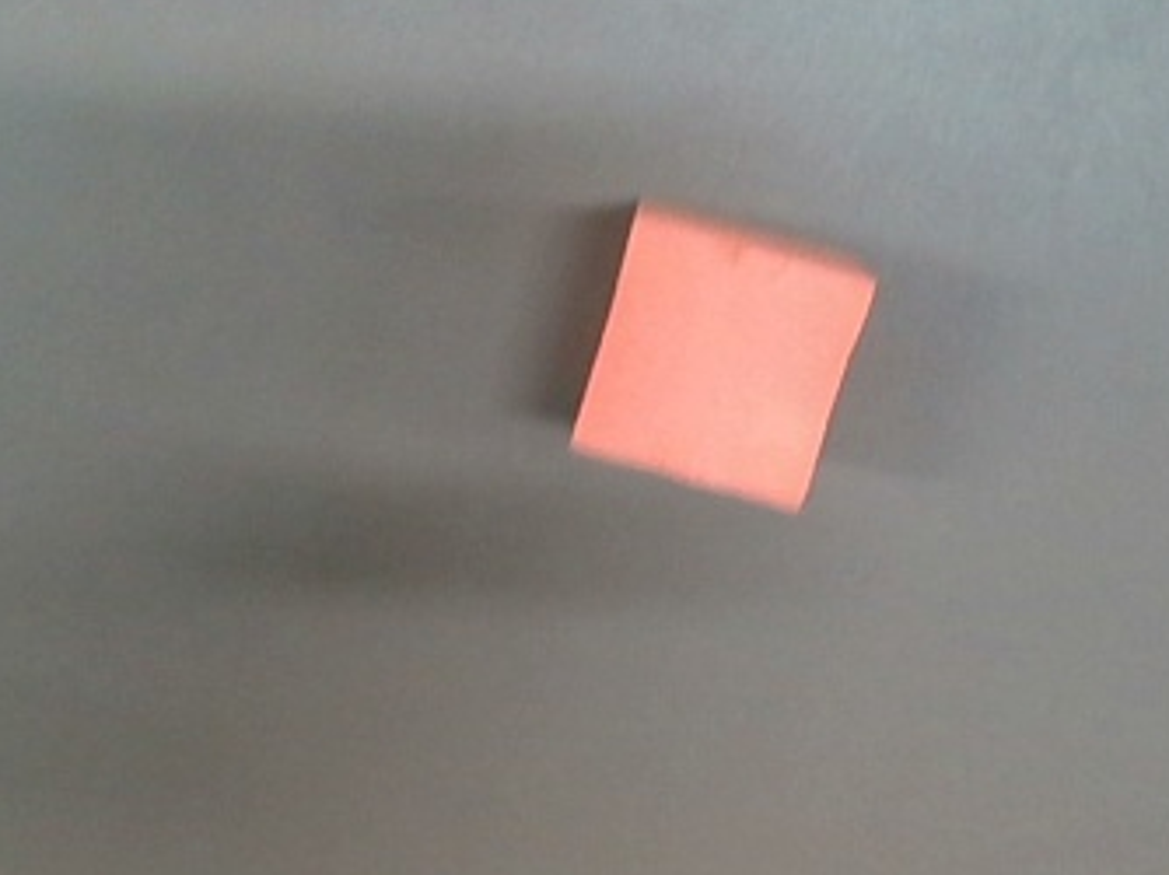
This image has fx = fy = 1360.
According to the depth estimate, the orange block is 0.341 meters from the camera.
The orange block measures 0.060 meters across.
